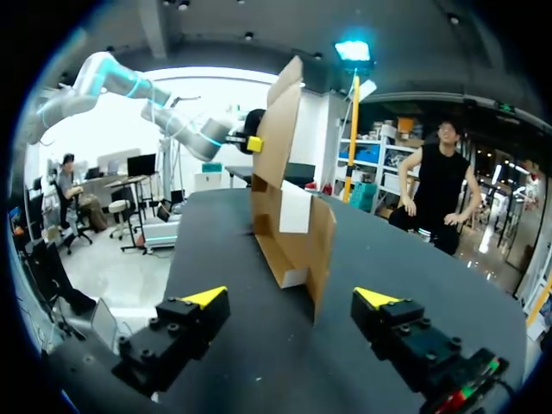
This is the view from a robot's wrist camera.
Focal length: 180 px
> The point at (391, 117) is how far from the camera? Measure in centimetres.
about 264.8 cm
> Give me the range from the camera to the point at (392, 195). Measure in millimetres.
about 2745 mm
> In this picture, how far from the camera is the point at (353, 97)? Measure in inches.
about 38.5 in
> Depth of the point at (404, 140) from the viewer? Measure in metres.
about 2.119 m
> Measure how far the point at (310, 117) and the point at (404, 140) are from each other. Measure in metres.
about 2.066 m
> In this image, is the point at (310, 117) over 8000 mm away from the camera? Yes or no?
no
